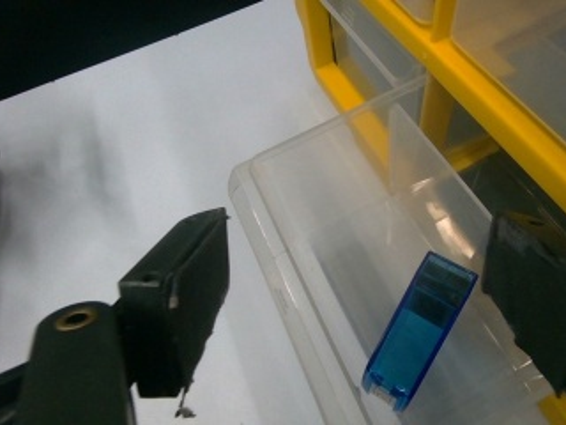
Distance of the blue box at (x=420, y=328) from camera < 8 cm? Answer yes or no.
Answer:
No
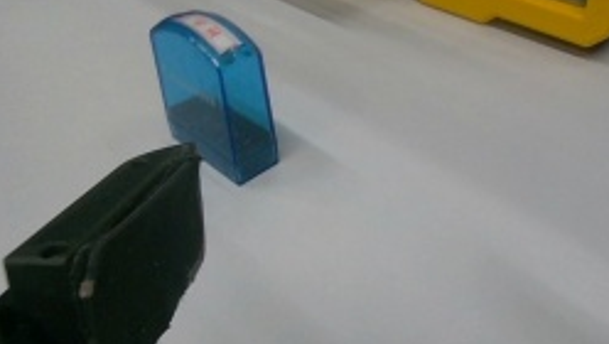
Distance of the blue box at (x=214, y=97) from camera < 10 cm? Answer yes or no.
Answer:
No
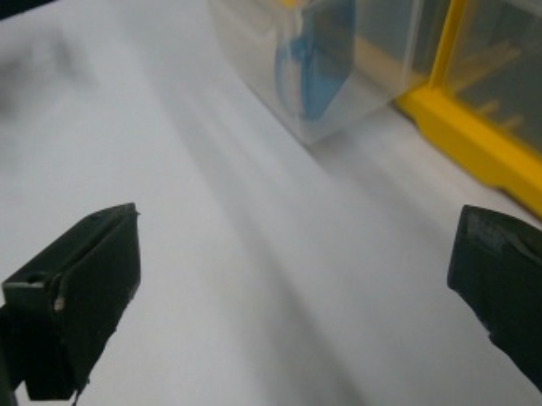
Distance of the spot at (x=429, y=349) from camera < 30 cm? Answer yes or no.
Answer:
Yes
